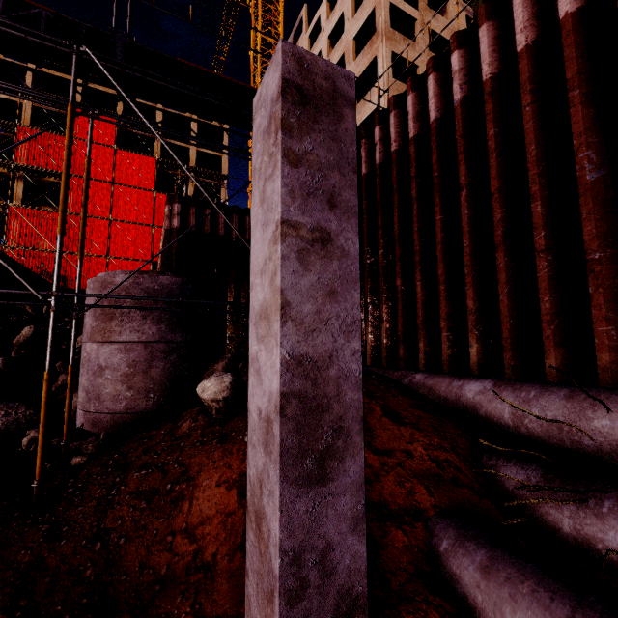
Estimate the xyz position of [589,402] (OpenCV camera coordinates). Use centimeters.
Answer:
(263, 87, 289)

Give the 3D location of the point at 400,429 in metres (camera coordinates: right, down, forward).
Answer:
(1.09, 1.44, 3.70)

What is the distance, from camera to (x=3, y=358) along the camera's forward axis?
32.1 ft

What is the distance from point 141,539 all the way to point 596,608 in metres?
3.93

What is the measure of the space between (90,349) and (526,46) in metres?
9.41

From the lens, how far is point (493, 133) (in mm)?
4516

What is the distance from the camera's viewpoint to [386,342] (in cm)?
637

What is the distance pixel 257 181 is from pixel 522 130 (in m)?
4.03

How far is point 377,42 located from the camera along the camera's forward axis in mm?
22531

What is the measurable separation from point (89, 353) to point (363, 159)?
7700 mm

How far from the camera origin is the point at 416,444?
342 centimetres

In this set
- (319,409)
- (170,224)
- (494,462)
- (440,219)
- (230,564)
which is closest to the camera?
(319,409)

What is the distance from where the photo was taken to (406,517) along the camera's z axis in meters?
2.69

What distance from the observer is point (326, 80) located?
2.18 m

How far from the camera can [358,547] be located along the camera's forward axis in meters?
1.92

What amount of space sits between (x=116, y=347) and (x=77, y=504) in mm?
3430

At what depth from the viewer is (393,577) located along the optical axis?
2258mm

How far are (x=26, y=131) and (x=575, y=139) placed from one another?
42.8 meters

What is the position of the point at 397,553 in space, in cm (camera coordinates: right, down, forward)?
(69, 191, 242)

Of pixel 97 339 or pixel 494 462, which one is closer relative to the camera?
pixel 494 462

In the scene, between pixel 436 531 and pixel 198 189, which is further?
pixel 198 189

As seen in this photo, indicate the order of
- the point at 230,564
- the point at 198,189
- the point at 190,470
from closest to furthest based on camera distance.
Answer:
the point at 230,564
the point at 190,470
the point at 198,189

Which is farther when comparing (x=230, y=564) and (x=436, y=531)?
(x=230, y=564)
